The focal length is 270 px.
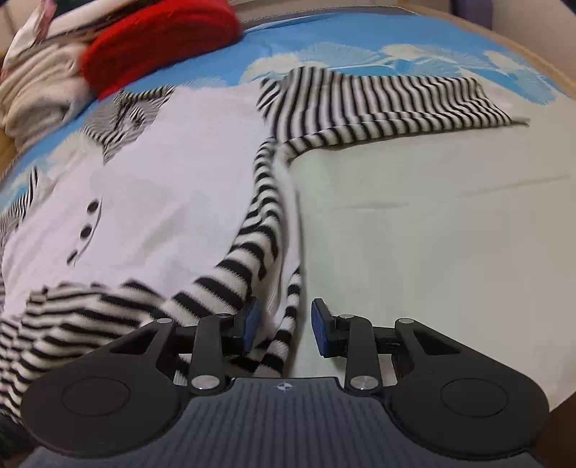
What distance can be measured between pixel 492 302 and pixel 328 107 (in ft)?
0.928

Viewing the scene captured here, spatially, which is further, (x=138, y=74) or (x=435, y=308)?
(x=138, y=74)

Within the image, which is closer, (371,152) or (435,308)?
(435,308)

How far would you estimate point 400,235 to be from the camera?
19.3 centimetres

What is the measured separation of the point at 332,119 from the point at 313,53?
0.323 m

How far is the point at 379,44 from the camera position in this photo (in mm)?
466

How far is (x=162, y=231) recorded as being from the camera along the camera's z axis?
0.768 ft

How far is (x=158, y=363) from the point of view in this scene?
0.063 meters

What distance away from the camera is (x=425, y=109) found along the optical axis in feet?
0.940

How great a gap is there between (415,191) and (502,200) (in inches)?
3.62

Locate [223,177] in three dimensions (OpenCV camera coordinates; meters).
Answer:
(-0.064, -0.065, 0.263)

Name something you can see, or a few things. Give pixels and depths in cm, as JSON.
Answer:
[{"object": "blue patterned sheet", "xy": [360, 39], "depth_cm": 50.6}, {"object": "pale green sheet", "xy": [432, 234], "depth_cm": 18.7}]

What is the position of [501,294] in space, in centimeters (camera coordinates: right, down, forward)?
(15.7, 3.8, 14.8)

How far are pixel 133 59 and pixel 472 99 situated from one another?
955 millimetres

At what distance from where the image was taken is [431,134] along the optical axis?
0.833ft

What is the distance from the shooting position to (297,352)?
0.493 ft

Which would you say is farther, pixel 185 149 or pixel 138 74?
pixel 138 74

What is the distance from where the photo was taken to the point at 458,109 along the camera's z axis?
0.269 meters
